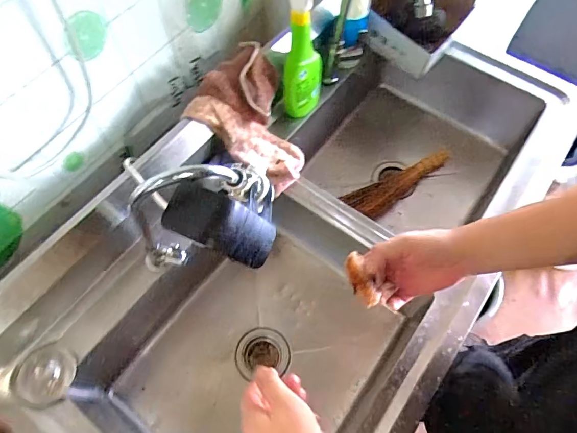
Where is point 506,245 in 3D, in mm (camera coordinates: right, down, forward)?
(252, 34, 469)

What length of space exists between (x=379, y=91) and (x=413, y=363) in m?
0.781

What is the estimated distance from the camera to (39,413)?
61.7 cm

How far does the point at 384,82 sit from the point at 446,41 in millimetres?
228

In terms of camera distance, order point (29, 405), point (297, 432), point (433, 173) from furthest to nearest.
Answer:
point (433, 173), point (29, 405), point (297, 432)

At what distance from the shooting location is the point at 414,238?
18.91 inches

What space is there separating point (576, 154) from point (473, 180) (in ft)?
1.357

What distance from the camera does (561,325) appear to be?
4.738 feet

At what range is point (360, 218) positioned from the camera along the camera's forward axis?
77.4 cm

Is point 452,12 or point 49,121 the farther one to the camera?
point 452,12

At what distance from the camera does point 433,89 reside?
1098 millimetres

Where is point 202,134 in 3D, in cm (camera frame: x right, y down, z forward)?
(-15.2, -14.6, 71.8)

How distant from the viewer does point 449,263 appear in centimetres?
48.8

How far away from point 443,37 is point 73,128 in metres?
0.835

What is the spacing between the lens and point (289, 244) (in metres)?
0.932

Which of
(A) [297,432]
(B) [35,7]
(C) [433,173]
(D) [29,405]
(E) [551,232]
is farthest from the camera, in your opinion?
(C) [433,173]

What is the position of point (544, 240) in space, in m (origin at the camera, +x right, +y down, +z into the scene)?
(0.288, 0.027, 0.457)

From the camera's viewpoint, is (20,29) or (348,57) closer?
(20,29)

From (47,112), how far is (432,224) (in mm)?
870

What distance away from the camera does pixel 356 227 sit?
772mm

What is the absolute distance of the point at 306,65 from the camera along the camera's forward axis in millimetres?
774

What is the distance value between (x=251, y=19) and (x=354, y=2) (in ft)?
0.694

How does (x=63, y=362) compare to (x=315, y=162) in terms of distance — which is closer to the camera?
(x=63, y=362)
